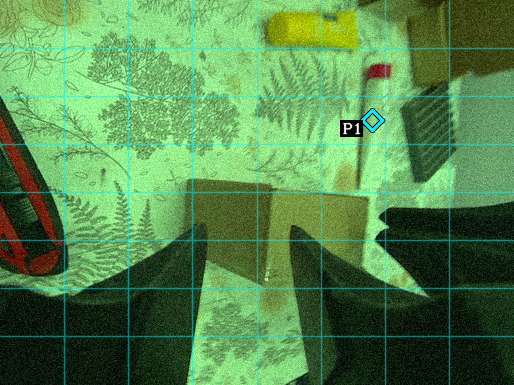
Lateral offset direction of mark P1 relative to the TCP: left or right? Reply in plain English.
Confirmed: right.
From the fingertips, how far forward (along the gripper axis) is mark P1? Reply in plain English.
About 24.9 centimetres along the axis.
